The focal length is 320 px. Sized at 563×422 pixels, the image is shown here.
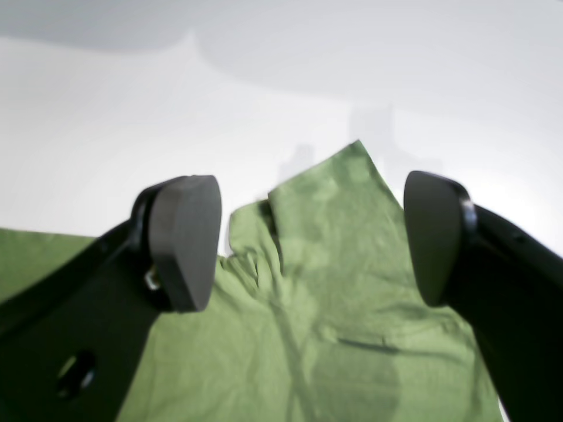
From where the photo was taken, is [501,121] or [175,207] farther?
[501,121]

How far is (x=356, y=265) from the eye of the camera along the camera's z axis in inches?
12.14

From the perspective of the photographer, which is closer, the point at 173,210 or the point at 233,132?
the point at 173,210

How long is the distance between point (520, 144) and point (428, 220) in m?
0.31

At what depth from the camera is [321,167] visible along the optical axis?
0.32 metres

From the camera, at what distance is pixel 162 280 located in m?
0.08

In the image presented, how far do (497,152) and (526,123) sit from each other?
0.152 feet

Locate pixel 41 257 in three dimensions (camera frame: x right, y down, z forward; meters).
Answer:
(-0.226, 0.044, 0.325)

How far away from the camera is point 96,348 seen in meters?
0.07

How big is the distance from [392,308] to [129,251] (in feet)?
0.91

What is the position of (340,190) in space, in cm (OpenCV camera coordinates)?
(5.9, -2.0, 31.2)

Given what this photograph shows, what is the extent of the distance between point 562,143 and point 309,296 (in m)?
0.31

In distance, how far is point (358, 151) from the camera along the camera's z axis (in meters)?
0.32

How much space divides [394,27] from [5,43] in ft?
1.40

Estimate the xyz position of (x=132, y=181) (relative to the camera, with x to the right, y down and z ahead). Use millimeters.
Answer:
(-145, -29, 330)

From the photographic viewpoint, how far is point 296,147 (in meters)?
0.32

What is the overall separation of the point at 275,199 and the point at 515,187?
244 millimetres

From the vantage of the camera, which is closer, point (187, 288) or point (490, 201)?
point (187, 288)

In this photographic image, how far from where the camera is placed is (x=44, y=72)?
1.189 feet

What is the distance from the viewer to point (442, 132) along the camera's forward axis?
0.32 metres

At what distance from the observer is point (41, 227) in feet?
1.08
